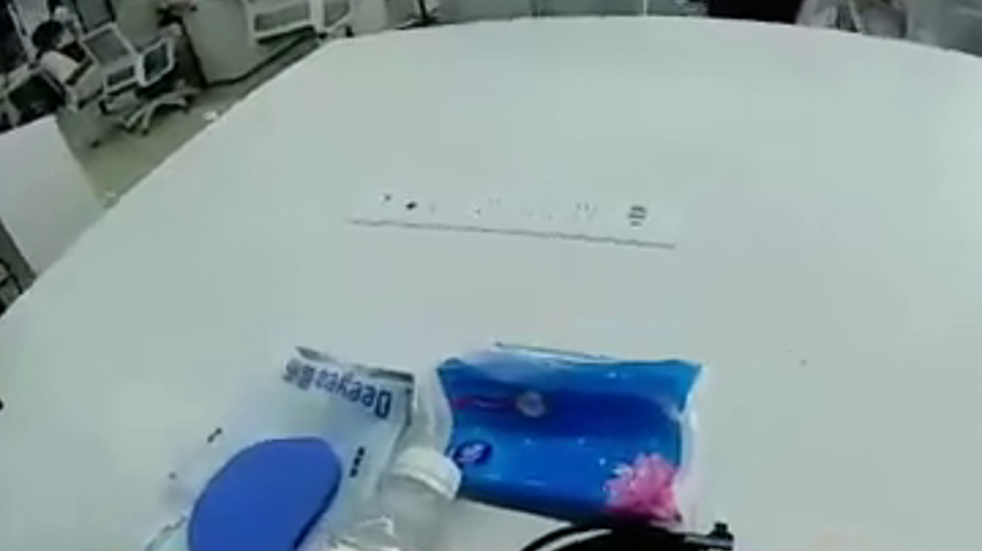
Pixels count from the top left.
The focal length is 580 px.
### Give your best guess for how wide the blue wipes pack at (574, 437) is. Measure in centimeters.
8.2 cm.

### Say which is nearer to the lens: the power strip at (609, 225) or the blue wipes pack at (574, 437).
The blue wipes pack.

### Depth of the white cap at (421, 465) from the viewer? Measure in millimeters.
270 mm.

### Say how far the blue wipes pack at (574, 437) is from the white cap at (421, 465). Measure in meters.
0.080 m.

